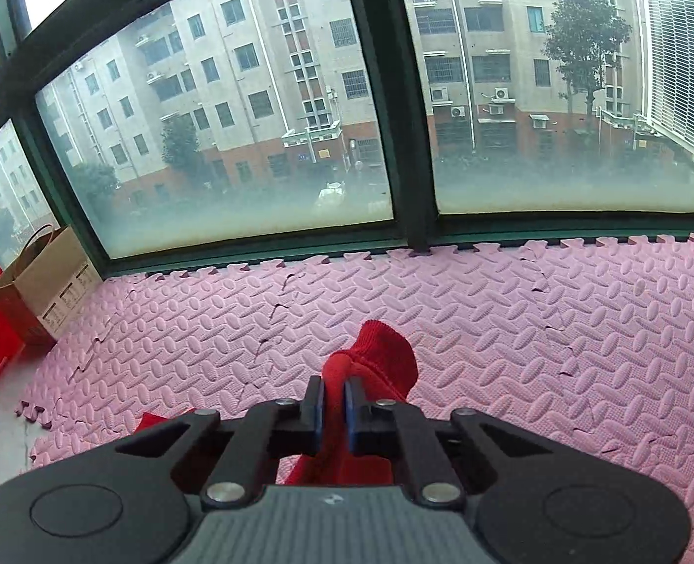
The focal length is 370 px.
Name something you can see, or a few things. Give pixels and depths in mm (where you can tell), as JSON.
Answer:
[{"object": "mat", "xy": [530, 349], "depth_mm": 299}, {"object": "cardboard box", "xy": [45, 285], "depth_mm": 463}, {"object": "red ribbed cuff", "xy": [377, 355]}]

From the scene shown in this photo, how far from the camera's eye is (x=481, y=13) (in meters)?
0.310

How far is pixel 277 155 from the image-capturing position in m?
0.470

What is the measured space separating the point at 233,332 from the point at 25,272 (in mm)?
398

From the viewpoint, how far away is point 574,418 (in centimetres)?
23.5

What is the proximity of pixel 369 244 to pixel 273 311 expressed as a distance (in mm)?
160

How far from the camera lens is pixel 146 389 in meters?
0.352

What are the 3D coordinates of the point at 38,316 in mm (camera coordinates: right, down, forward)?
(-507, 50, 442)

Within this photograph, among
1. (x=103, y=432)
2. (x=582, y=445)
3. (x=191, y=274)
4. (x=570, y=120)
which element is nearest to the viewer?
(x=582, y=445)

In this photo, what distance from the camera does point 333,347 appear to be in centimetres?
35.2

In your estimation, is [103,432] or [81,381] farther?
[81,381]

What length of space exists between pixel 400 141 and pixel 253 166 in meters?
0.213

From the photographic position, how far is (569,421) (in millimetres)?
234

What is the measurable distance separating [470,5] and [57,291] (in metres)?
0.741

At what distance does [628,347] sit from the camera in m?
0.267

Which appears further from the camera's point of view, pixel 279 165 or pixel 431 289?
pixel 279 165

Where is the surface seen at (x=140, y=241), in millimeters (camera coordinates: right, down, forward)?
(-377, -78, 595)

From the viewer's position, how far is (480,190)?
1.483 feet
